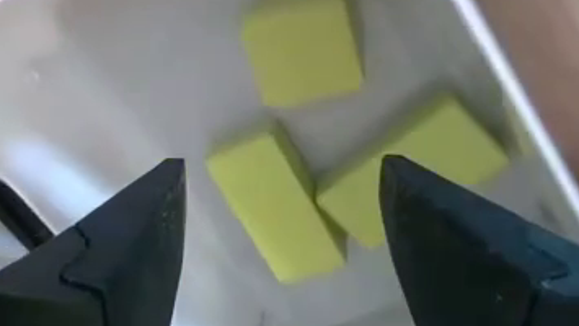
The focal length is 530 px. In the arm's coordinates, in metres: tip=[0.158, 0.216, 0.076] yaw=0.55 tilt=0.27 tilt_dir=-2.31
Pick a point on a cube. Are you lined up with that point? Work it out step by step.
Cube: at (299, 28)
Spot straight below the gripper: (325, 65)
Error right in the picture ≈ -0.008 m
Error up in the picture ≈ 0.011 m
Picture right, in the arm's axes = (cos(yaw), sin(yaw)) = (cos(0.55), sin(0.55)) = (0.853, 0.523)
Picture up, in the arm's axes = (-sin(yaw), cos(yaw)) = (-0.523, 0.853)
Move = error right × picture right + error up × picture up = -0.008 × (0.853, 0.523) + 0.011 × (-0.523, 0.853) = (-0.013, 0.005) m
Target = tip + move = (0.158, 0.216) + (-0.013, 0.005) = (0.145, 0.221) m
Distance to move = √((-0.013)² + 0.005²) = 0.014 m
Lined up (within 0.02 m)? 0.014 < 0.02, so yes
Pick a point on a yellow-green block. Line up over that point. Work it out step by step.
Yellow-green block: at (255, 167)
Spot straight below the gripper: (325, 65)
Error right in the picture ≈ -0.023 m
Error up in the picture ≈ -0.048 m
Picture right, in the arm's axes = (cos(yaw), sin(yaw)) = (cos(0.55), sin(0.55)) = (0.853, 0.523)
Picture up, in the arm's axes = (-sin(yaw), cos(yaw)) = (-0.523, 0.853)
Move = error right × picture right + error up × picture up = -0.023 × (0.853, 0.523) + (-0.048) × (-0.523, 0.853) = (0.005, -0.053) m
Target = tip + move = (0.158, 0.216) + (0.005, -0.053) = (0.163, 0.163) m
Distance to move = √(0.005² + (-0.053)²) = 0.053 m
Already lined up (within 0.02 m)? 0.053 ≥ 0.02, so no
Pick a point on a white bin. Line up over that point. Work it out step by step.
White bin: at (56, 79)
Spot straight below the gripper: (325, 65)
Error right in the picture ≈ -0.107 m
Error up in the picture ≈ -0.023 m
Picture right, in the arm's axes = (cos(yaw), sin(yaw)) = (cos(0.55), sin(0.55)) = (0.853, 0.523)
Picture up, in the arm's axes = (-sin(yaw), cos(yaw)) = (-0.523, 0.853)
Move = error right × picture right + error up × picture up = -0.107 × (0.853, 0.523) + (-0.023) × (-0.523, 0.853) = (-0.079, -0.076) m
Target = tip + move = (0.158, 0.216) + (-0.079, -0.076) = (0.079, 0.140) m
Distance to move = √((-0.079)² + (-0.076)²) = 0.110 m
Already lined up (within 0.02 m)? 0.110 ≥ 0.02, so no
